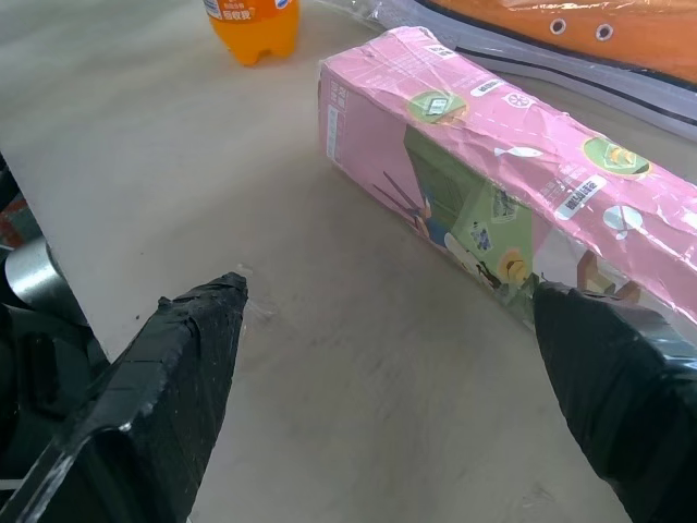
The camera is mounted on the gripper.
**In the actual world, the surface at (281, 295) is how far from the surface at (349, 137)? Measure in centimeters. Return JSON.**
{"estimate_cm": 7.7}

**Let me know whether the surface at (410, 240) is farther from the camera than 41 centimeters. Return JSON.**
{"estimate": false}

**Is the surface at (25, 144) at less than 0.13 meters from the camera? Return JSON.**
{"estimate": false}

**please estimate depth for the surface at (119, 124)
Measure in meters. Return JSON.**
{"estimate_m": 0.270}

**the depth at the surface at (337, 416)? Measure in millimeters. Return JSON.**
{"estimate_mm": 157}

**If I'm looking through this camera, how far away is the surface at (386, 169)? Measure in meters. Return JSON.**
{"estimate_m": 0.186}

